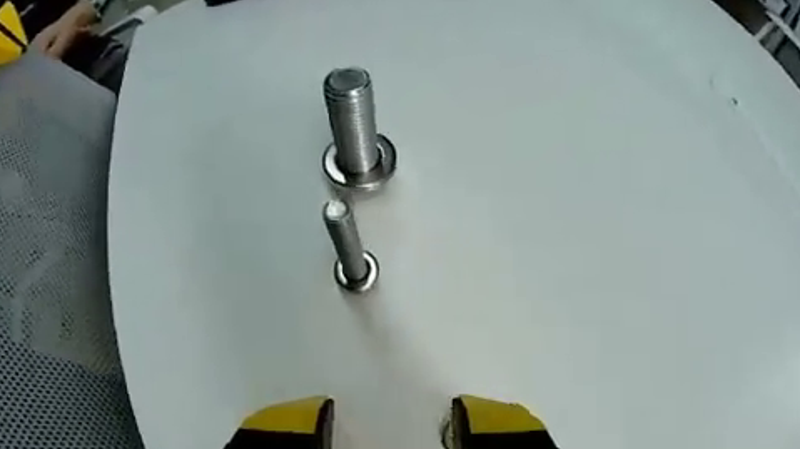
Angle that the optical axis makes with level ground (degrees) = 61
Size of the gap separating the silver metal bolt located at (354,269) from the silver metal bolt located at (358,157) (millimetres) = 31
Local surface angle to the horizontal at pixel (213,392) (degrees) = 0
